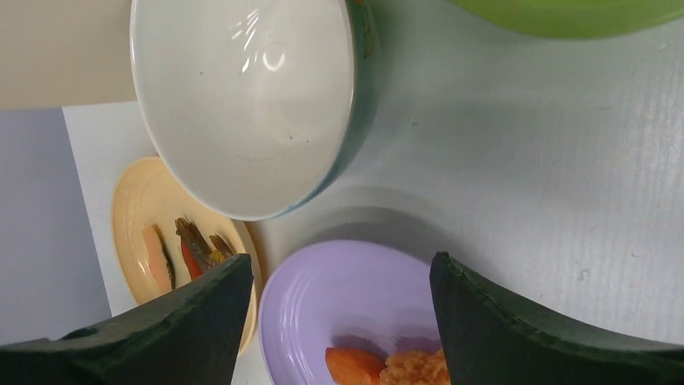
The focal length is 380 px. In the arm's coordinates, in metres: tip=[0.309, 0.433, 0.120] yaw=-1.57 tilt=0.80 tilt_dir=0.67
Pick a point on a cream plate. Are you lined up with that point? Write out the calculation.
Cream plate: pixel (151, 198)
Where the gripper would land if lowered vertically: (431, 205)
Offset right in the image: about -0.273 m
Offset up in the image: about -0.028 m
Image right, in the arm's axes = (cos(yaw), sin(yaw)) = (cos(-1.57), sin(-1.57)) = (0.001, -1.000)
Image up, in the arm's axes = (-sin(yaw), cos(yaw)) = (1.000, 0.001)
Move = offset right * image right + offset up * image up = -0.273 * (0.001, -1.000) + (-0.028) * (1.000, 0.001) = (-0.028, 0.273) m
New position = tip + move = (0.309, 0.433) + (-0.028, 0.273) = (0.281, 0.706) m
Distance to move = sqrt((-0.028)^2 + 0.273^2) = 0.274 m
Lined up (within 0.02 m)? 0.274 >= 0.02, so no
